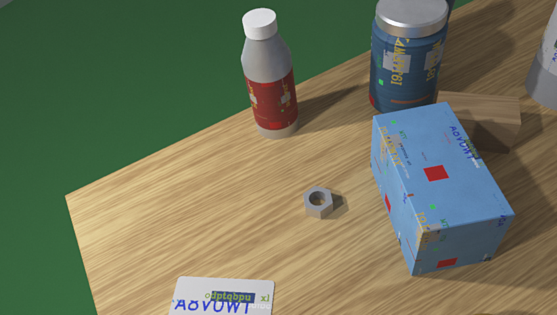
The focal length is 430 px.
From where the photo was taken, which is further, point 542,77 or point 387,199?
point 542,77

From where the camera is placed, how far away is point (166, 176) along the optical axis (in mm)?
456

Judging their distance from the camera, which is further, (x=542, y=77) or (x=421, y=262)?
(x=542, y=77)

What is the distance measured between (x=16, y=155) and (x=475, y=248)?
1.869m

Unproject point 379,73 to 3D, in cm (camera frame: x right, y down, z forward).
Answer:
(10.1, -8.4, 43.3)

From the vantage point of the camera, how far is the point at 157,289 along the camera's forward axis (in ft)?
1.231

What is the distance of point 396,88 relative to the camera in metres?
0.431

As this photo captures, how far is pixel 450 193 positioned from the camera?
316mm

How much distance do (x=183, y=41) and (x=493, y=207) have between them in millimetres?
2015

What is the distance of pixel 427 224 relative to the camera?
0.992 ft

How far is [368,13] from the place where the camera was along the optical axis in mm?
2080

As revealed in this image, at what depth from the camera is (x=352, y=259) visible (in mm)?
370

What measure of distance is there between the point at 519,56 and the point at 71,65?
6.846 ft

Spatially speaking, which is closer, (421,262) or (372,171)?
(421,262)

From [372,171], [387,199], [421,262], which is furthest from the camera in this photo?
[372,171]

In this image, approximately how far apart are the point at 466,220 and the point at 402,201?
5.1cm

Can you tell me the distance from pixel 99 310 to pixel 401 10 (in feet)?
1.236

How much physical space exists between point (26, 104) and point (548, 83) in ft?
6.854

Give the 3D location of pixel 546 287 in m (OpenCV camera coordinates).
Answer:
(0.208, 0.101, 0.335)

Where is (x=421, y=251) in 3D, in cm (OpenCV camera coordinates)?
(10.7, 7.0, 32.1)

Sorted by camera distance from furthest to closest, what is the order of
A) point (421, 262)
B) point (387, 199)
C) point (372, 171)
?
point (372, 171), point (387, 199), point (421, 262)

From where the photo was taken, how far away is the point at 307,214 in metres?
0.403

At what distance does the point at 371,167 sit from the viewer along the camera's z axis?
425 mm
